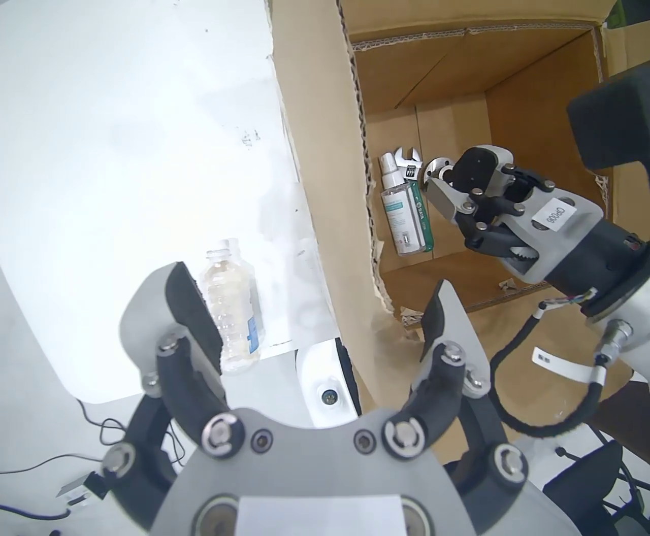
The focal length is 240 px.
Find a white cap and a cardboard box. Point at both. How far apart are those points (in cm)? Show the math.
White cap: pixel (391, 175), depth ≈ 32.9 cm
Cardboard box: pixel (441, 78), depth ≈ 25.9 cm
Difference across the image ≈ 9.3 cm
Depth difference = 32.9 - 25.9 = 7.0 cm
Total distance = √(difference across the image² + depth difference²) = √(9.3² + 7.0²) = 11.6 cm
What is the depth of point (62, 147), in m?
0.295
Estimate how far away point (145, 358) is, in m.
0.084
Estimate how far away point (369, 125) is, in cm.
32.9
